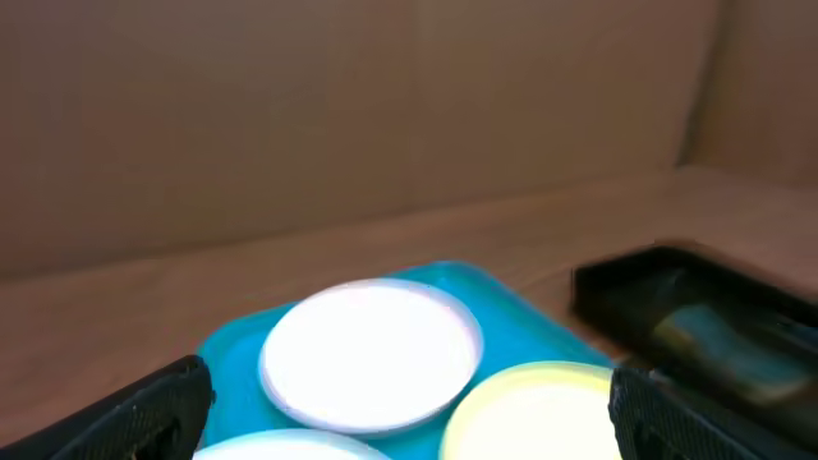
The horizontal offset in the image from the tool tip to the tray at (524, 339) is 11 centimetres to the right.
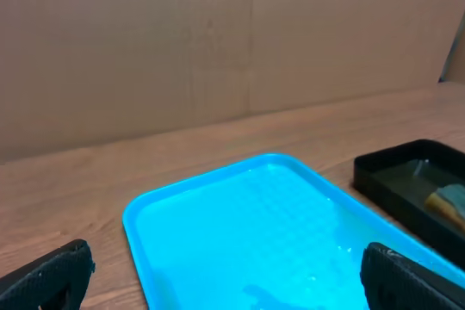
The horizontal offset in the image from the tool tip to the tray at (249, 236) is 3 centimetres to the right.
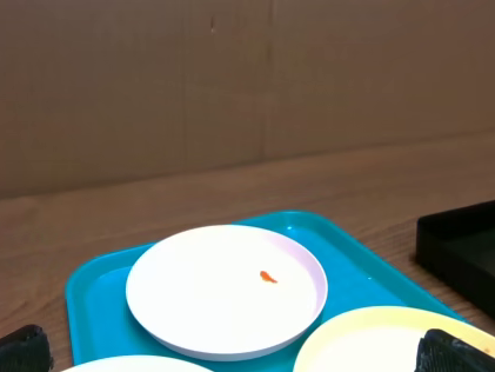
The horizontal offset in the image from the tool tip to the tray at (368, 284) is 14 centimetres to the right.
